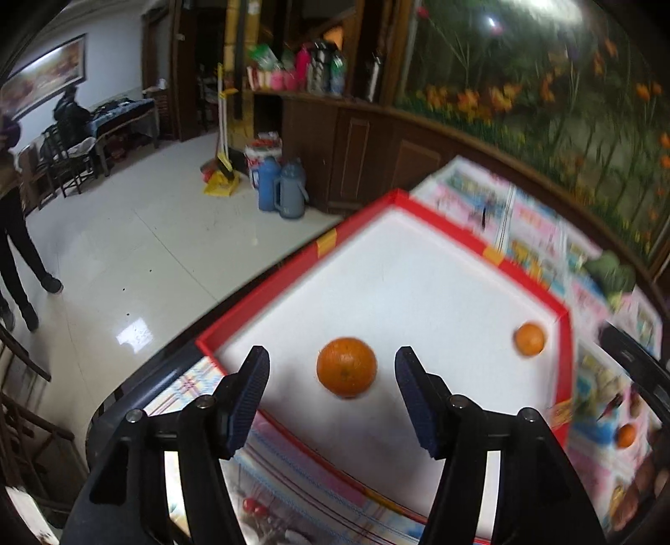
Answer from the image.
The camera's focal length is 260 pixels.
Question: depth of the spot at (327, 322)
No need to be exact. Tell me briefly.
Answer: Approximately 18 centimetres.

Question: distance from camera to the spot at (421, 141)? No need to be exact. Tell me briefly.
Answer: Looks like 110 centimetres.

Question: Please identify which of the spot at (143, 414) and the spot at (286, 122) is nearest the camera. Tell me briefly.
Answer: Looks like the spot at (143, 414).

